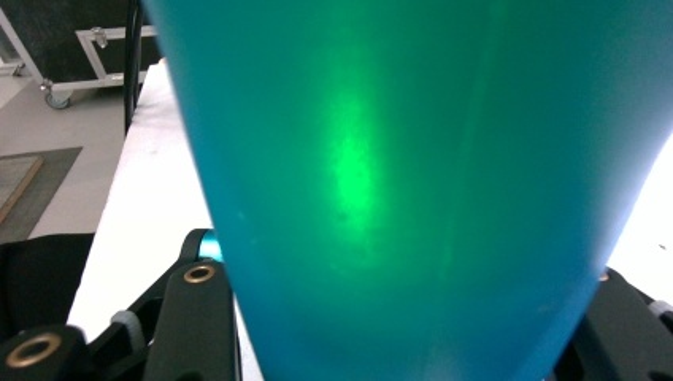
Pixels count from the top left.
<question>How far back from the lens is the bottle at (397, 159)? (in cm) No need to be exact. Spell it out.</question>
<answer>four centimetres</answer>
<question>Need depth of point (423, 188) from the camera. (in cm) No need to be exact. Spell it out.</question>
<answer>five centimetres</answer>
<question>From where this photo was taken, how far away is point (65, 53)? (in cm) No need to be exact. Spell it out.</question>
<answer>one hundred fifty-one centimetres</answer>
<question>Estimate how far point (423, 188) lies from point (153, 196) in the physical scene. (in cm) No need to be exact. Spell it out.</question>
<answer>twenty-two centimetres</answer>
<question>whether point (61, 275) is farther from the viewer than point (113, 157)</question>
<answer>no</answer>
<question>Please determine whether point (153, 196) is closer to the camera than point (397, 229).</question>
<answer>no</answer>
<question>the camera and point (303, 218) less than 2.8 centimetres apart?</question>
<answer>no</answer>
